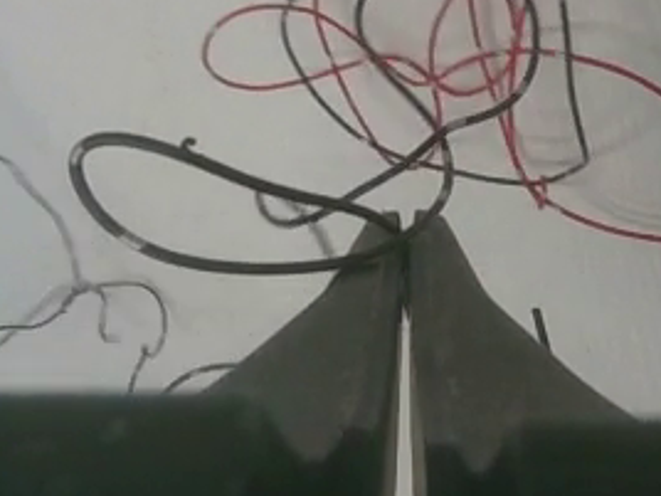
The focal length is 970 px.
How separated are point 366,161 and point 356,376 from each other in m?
0.239

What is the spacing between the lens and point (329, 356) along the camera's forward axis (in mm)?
92

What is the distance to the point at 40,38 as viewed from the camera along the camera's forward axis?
1.416ft

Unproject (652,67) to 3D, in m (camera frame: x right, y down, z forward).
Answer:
(0.085, -0.048, 0.247)

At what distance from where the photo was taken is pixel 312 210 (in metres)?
0.345

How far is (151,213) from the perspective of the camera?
41.0 centimetres

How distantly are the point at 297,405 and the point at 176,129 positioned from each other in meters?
0.316

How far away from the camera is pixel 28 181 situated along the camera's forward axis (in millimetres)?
471

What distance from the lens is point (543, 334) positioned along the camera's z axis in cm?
29.2

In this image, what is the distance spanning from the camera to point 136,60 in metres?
0.391

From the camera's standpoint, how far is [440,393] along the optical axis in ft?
0.272

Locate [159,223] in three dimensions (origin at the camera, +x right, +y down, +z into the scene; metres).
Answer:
(-0.069, -0.012, 0.408)

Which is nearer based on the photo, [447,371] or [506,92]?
[447,371]

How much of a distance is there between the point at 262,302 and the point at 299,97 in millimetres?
85

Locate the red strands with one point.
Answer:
(408,30)

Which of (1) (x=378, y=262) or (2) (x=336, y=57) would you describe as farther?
(2) (x=336, y=57)

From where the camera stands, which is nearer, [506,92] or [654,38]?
[654,38]

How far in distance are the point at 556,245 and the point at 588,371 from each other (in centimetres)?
3.9
